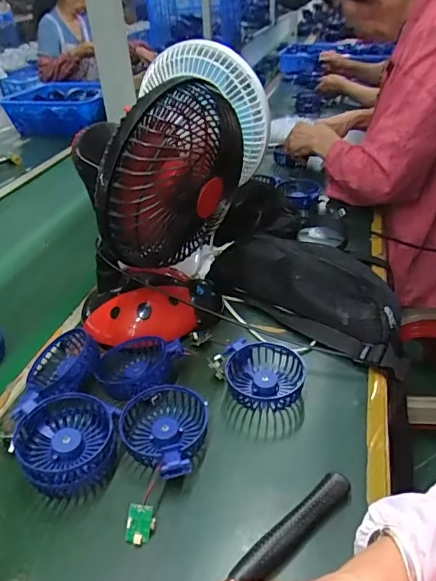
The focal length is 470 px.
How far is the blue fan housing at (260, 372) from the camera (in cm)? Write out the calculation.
Edge pixels: (224, 374), (305, 374)
Real span ≈ 9.6 cm
Span in the image = 305 − 224 = 81 px
Distance = focal length × real span ÷ span in the image = 470 × 9.6 ÷ 81 = 55.7 cm
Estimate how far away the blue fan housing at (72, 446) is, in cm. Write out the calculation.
Edge pixels: (12, 446), (118, 446)
Real span ≈ 10.5 cm
Span in the image = 118 − 12 = 106 px
Distance = focal length × real span ÷ span in the image = 470 × 10.5 ÷ 106 = 46.6 cm
